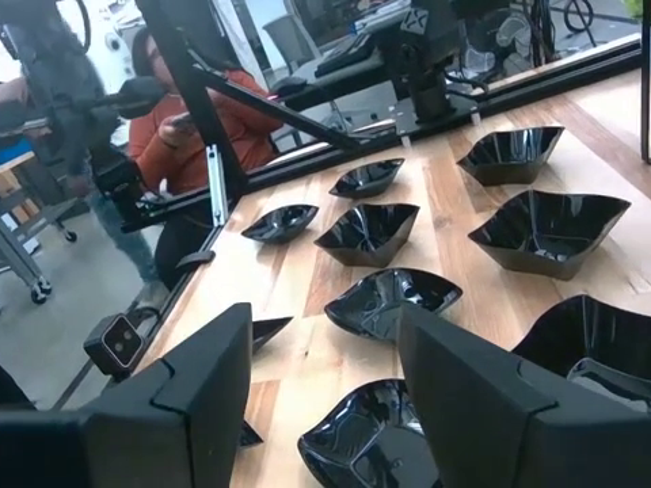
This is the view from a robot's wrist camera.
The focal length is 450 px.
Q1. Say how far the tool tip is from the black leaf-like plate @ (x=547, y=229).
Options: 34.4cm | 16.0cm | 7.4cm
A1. 34.4cm

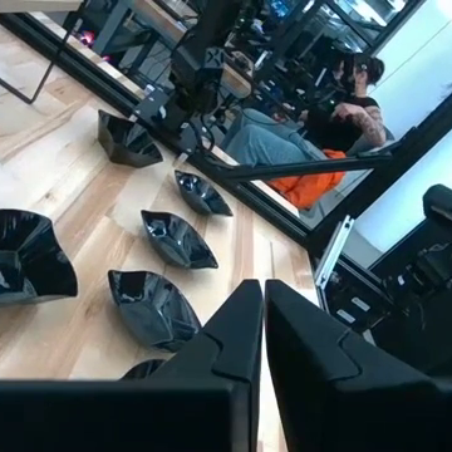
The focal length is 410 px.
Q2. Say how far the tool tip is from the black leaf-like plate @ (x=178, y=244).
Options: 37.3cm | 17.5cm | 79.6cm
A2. 37.3cm

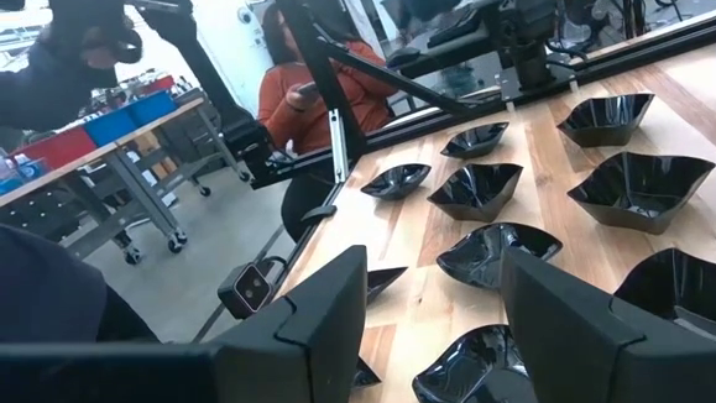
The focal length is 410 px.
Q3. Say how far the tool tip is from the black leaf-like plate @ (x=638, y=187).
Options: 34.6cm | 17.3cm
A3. 34.6cm

